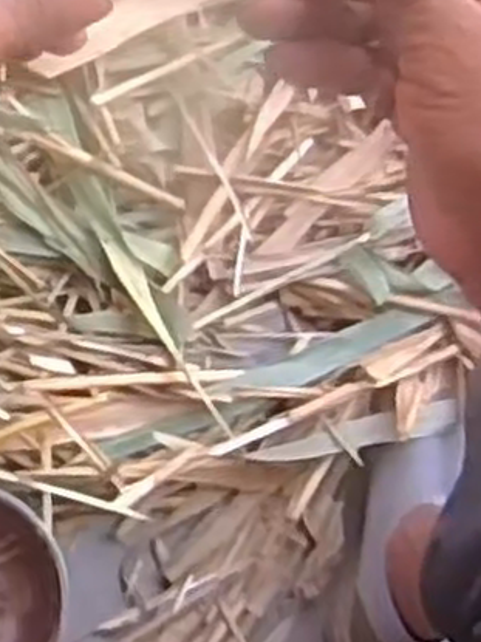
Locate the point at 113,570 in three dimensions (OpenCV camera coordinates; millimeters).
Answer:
(-92, 179, 816)

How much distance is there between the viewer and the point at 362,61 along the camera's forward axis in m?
0.37

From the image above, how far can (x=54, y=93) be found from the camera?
790mm

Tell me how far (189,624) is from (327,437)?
16.8 centimetres

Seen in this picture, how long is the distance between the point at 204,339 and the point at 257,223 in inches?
3.76

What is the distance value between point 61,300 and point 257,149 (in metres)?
0.18

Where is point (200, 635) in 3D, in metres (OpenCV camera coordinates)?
(-0.029, 0.227, 0.823)

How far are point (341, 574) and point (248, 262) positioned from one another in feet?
0.79

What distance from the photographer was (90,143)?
2.624 ft

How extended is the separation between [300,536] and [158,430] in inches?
5.19

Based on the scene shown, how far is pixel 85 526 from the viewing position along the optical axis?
0.81 m

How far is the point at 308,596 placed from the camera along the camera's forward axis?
2.763 ft

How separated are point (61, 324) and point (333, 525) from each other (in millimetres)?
247

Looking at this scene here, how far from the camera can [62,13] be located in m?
0.35

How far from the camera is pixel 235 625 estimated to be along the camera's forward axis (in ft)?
2.72

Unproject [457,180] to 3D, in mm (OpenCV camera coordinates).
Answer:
(60, -39, 321)

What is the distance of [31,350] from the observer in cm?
80.8

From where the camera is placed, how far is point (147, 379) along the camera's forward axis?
0.83 meters
